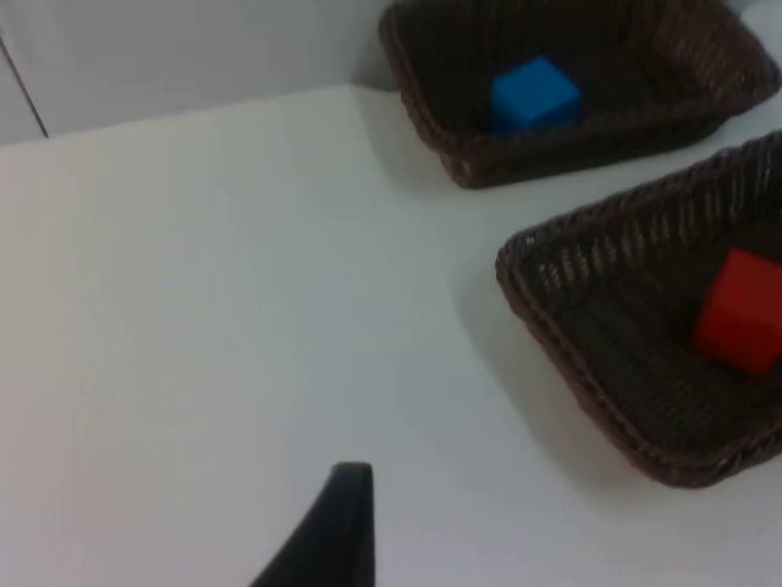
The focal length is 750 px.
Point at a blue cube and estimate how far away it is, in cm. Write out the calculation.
Position in the image: (533, 98)
Opposite edges: (492, 98), (578, 90)
Size in the image = sqrt((578 - 492)^2 + (98 - 90)^2) = 86 px
Actual size: about 6.5 cm
Distance from the camera = focal length * actual size / size in the image = 750 * 6.5 / 86 = 56.7 cm
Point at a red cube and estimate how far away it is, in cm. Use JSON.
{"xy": [739, 324], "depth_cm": 46.3}
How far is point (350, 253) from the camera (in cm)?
57.5
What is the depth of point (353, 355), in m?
0.520
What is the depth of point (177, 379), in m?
0.510
